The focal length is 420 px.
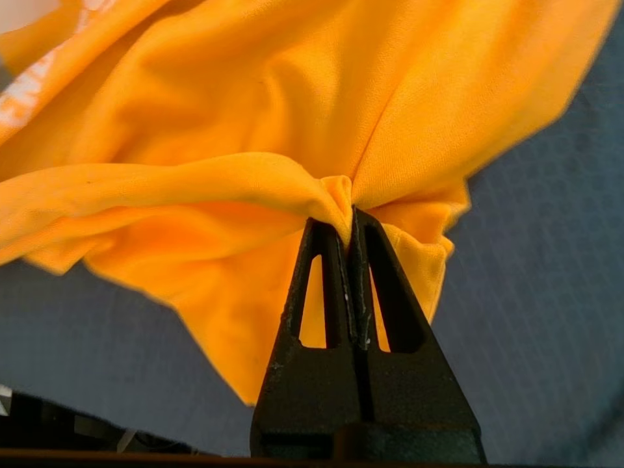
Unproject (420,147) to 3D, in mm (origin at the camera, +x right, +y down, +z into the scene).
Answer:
(34, -27, 131)

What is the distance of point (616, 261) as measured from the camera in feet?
0.558

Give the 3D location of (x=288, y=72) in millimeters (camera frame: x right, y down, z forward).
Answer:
(-7, -50, 131)

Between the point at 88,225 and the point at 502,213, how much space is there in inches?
6.07

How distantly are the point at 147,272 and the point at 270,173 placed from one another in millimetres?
64

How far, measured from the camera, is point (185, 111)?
13.9 centimetres

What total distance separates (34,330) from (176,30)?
0.138m

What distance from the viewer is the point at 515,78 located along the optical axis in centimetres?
12.8

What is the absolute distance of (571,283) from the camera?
0.570ft

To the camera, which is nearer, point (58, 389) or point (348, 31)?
point (348, 31)

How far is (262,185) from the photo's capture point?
0.412 feet

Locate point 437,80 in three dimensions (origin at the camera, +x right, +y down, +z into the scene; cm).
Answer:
(3.8, -4.7, 12.8)

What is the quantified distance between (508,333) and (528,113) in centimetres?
9.6

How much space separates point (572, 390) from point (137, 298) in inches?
7.62

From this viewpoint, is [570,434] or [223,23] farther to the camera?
[570,434]

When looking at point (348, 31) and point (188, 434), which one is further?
point (188, 434)

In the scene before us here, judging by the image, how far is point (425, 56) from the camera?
127 millimetres

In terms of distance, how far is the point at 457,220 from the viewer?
0.168 metres

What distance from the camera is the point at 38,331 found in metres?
0.174

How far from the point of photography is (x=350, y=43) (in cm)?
12.9

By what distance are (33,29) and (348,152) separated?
0.349 ft
